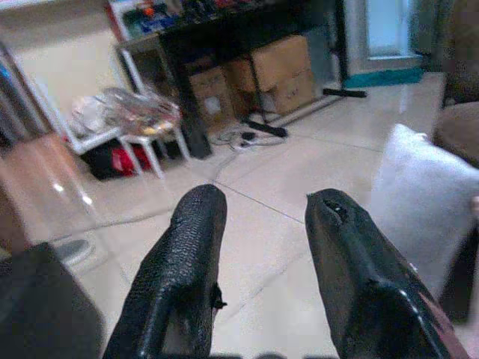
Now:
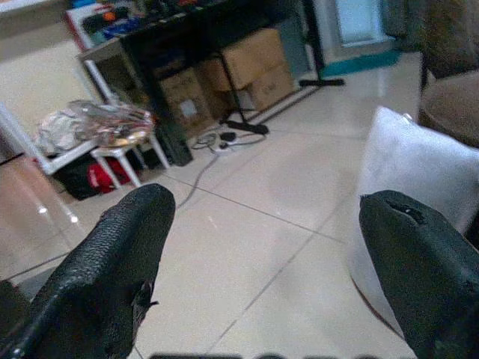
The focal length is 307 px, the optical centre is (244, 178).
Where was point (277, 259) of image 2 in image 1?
[286, 255]
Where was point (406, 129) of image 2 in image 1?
[419, 145]
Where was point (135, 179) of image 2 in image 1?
[158, 168]
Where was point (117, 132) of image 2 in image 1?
[146, 122]
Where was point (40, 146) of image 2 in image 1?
[73, 127]
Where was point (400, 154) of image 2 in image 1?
[410, 168]
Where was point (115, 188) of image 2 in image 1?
[137, 174]
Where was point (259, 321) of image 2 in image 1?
[264, 307]
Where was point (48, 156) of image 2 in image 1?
[78, 137]
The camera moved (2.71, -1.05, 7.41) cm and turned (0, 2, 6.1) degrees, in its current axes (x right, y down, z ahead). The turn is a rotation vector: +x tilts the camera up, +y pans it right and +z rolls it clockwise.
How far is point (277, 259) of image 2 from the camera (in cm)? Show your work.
Match in image 1: (286, 255)
Lens distortion: small
Without the rotation = (286, 255) rotated by (0, -2, -6.1) degrees = (283, 250)
Shift in y = 250 − 259 = -9 px, too small to triangulate
Estimated depth ≈ 90.1 cm
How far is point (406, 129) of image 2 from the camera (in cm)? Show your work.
Match in image 1: (419, 145)
Lens distortion: small
Without the rotation = (419, 145) rotated by (0, -2, -6.1) degrees = (401, 128)
Shift in x = 401 − 406 = -5 px, too small to triangulate
Estimated depth ≈ 54.8 cm
